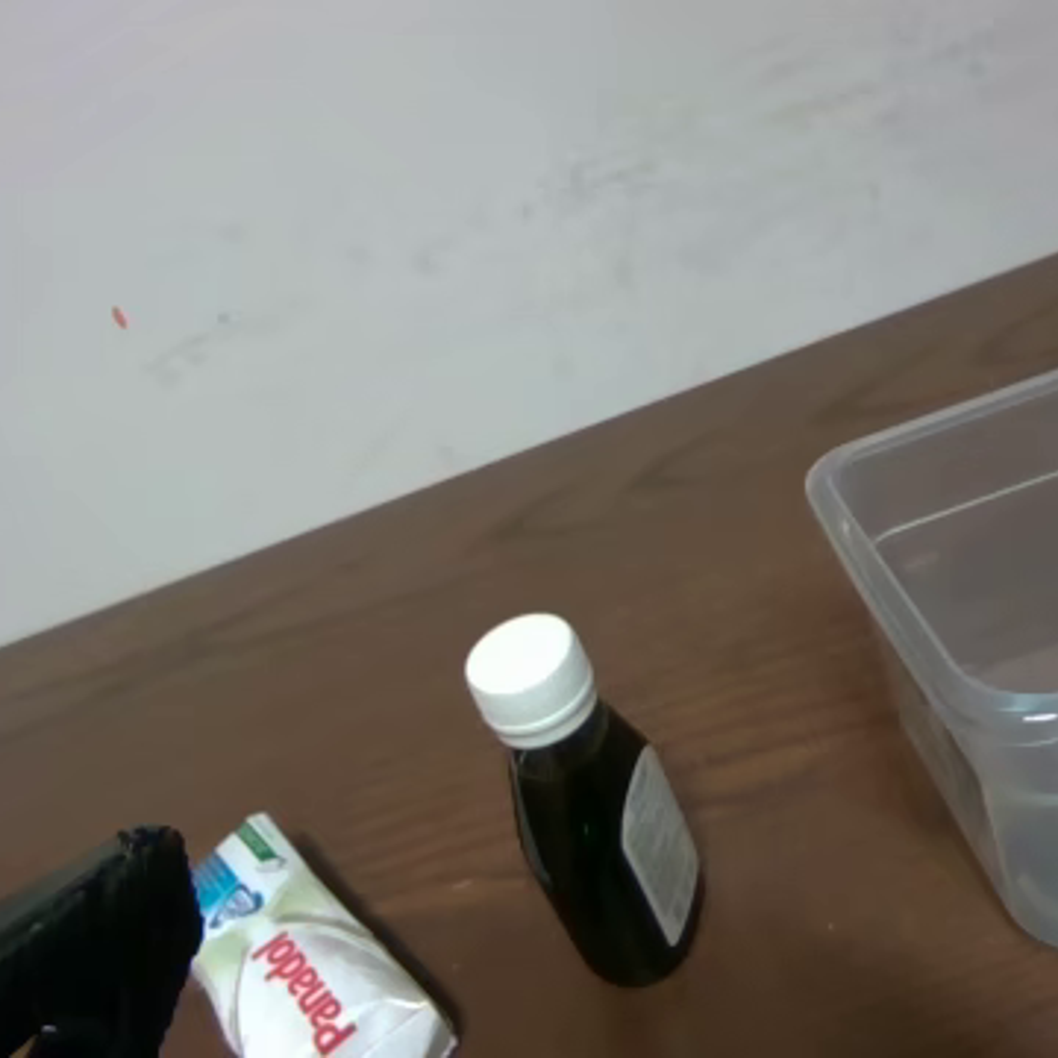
### Which is longer in reality, the dark bottle or the white cap at (530, 665)? Format: JSON
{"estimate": "dark bottle"}

### Is the white packet on the right-hand or left-hand side of the white cap at (530, 665) in this picture? Format: JSON
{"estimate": "left"}

### Imagine someone sliding the white packet over to the dark bottle. Right or left, in the image? Format: JSON
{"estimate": "right"}

### Which way does the dark bottle have to go in the picture to reach the white cap at (530, 665)? Up or down? Format: JSON
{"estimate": "up"}

### Down or up: in the picture, where is the white cap at (530, 665) compared with the white packet? Format: JSON
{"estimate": "up"}

